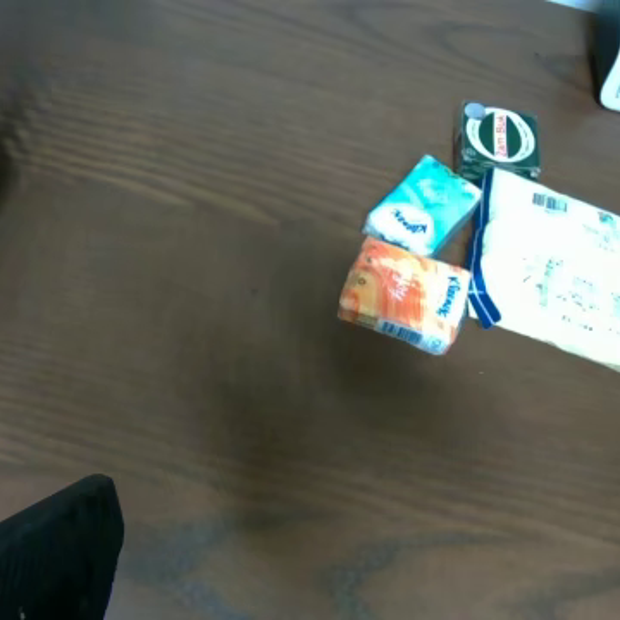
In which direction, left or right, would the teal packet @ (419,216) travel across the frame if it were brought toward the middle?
Left.
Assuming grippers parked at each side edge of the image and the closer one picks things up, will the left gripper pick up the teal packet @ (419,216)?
No.
